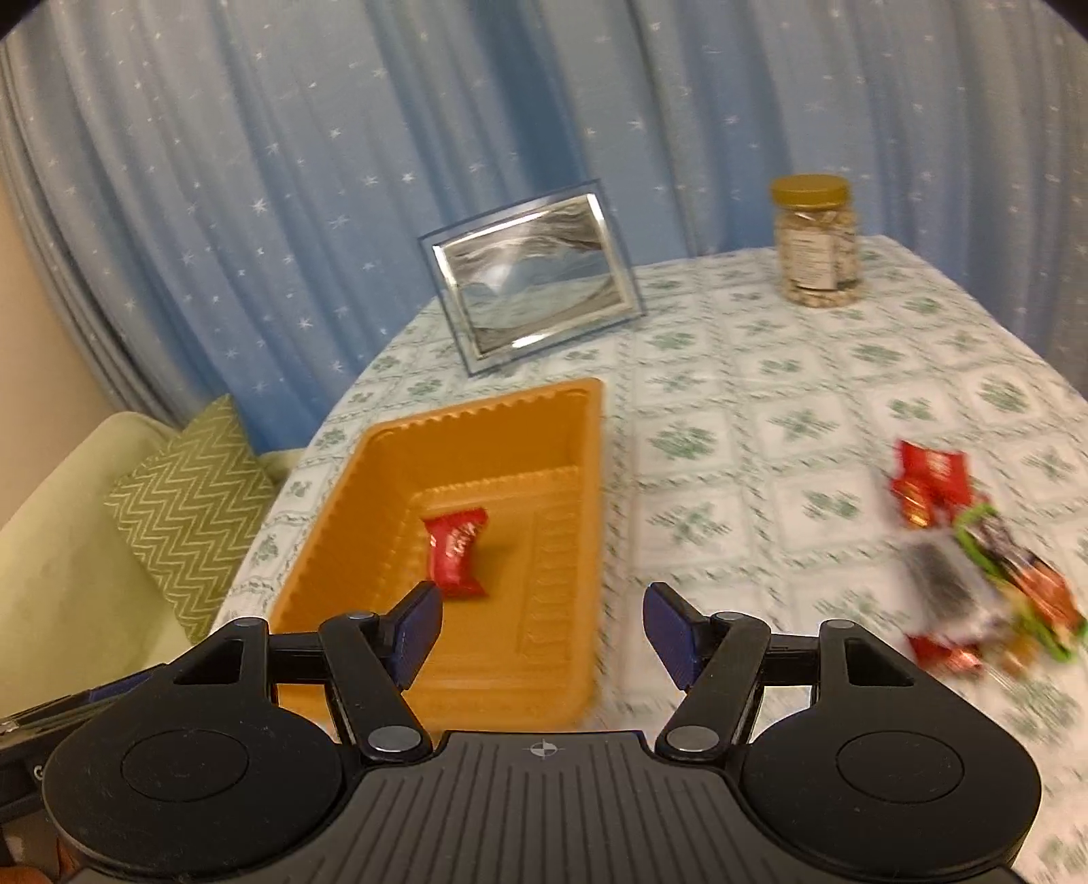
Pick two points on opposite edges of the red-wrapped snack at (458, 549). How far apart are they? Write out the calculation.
True span ≈ 5.8 cm
Edge pixels: (455, 512), (462, 597)
Apparent span = sqrt((462 - 455)^2 + (597 - 512)^2) = 85 px
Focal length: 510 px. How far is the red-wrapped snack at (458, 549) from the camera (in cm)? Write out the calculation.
Depth = focal length * true span / apparent span = 510 * 5.8 / 85 = 34.8 cm
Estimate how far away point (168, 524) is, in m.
0.800
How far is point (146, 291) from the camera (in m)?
0.897
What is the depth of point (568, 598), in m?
0.311
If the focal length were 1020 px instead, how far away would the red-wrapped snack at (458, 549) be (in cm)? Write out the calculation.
Depth = focal length * true span / apparent span = 1020 * 5.8 / 85 = 69.6 cm
